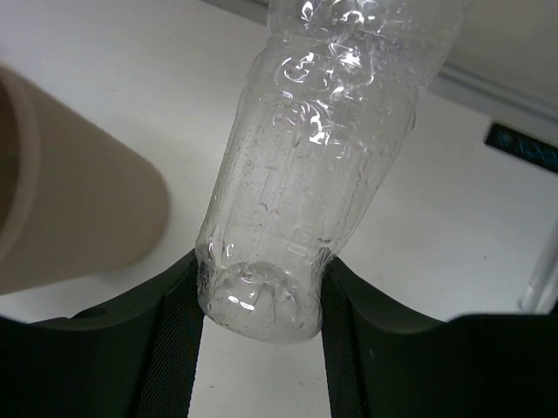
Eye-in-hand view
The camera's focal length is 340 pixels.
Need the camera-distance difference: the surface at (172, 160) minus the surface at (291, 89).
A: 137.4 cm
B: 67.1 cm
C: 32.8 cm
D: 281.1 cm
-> C
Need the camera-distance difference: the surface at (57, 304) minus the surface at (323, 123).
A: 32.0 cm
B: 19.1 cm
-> A
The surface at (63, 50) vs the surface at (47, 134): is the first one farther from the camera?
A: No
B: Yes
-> B
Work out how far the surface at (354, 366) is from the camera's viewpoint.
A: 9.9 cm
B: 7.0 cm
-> B
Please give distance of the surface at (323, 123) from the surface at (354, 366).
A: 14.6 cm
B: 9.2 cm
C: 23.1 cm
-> B
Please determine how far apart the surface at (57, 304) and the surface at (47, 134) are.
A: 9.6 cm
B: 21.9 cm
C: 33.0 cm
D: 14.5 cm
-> C
